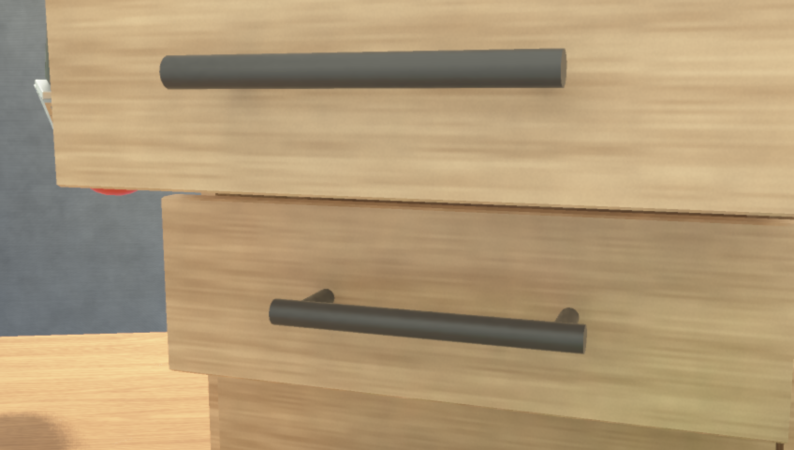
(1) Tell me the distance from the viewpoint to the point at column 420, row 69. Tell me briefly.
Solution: 25 cm or so.
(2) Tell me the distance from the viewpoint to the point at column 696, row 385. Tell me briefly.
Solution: 34 cm or so.
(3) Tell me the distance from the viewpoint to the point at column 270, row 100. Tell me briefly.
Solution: 30 cm or so.
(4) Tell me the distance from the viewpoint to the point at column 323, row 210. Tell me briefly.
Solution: 38 cm or so.
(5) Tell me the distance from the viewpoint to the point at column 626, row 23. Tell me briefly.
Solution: 26 cm or so.
